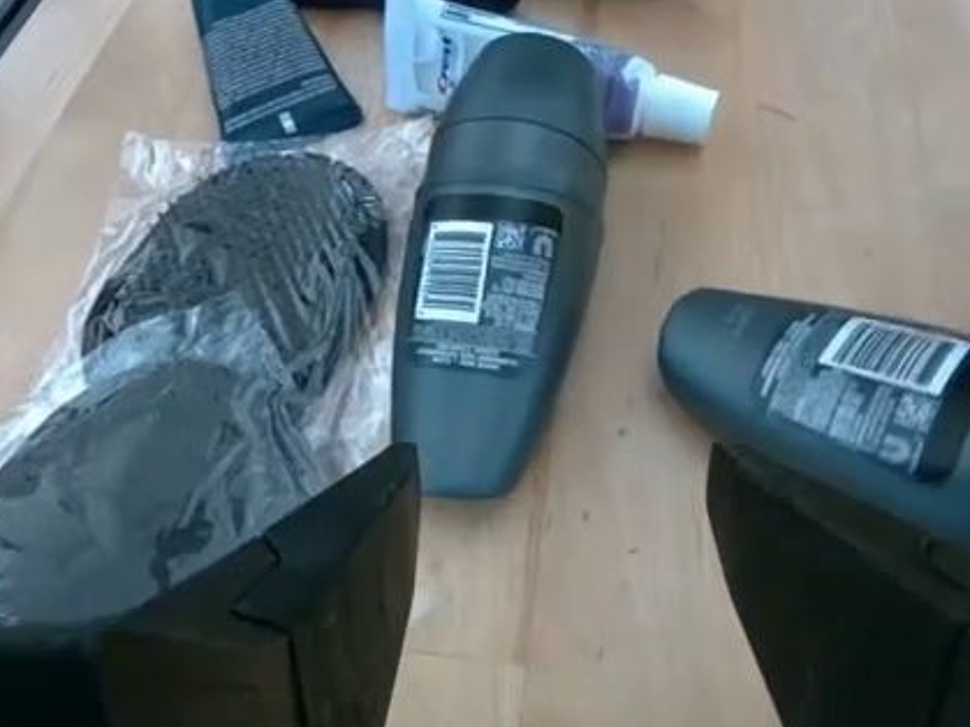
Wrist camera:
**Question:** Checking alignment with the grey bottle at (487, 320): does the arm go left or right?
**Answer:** left

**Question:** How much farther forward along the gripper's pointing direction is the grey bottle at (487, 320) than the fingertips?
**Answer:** around 57mm

